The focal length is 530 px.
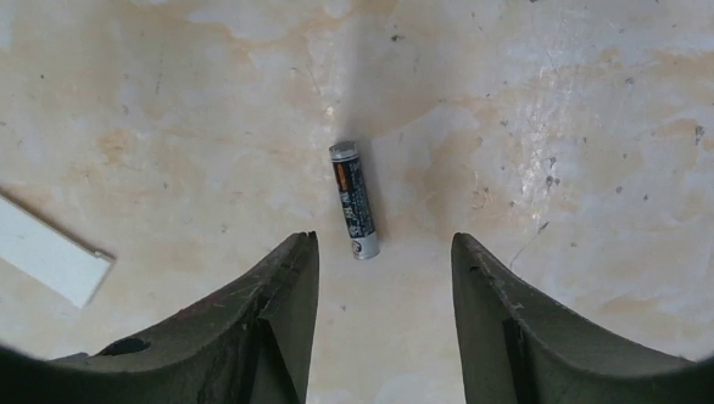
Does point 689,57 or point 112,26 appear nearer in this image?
point 689,57

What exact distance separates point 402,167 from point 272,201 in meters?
0.050

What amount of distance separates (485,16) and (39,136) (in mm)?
166

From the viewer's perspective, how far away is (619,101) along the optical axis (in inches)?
6.67

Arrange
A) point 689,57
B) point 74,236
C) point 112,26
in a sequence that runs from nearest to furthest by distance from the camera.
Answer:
point 689,57
point 112,26
point 74,236

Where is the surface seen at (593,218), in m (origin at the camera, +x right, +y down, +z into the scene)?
(0.086, 0.006, 0.185)

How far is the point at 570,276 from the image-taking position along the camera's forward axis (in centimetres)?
19.4

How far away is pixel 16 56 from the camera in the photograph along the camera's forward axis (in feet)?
0.623

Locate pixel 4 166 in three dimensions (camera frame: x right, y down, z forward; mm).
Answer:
(-132, -14, 206)

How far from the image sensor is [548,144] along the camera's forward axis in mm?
178

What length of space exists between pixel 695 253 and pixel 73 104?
0.232 metres

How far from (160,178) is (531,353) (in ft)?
0.540

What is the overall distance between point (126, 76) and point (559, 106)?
0.494 ft

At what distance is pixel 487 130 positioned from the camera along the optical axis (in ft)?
0.585

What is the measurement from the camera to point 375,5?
16.8 cm

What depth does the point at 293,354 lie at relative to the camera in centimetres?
11.5

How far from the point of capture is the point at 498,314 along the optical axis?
0.088 m

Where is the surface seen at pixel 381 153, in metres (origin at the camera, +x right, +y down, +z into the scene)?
(0.009, -0.017, 0.186)

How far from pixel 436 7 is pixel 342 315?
121mm

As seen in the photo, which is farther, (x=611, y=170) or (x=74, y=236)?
(x=74, y=236)

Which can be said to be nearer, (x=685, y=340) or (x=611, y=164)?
(x=611, y=164)

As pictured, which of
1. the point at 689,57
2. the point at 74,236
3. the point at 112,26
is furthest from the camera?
the point at 74,236

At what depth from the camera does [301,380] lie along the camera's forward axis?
124 millimetres
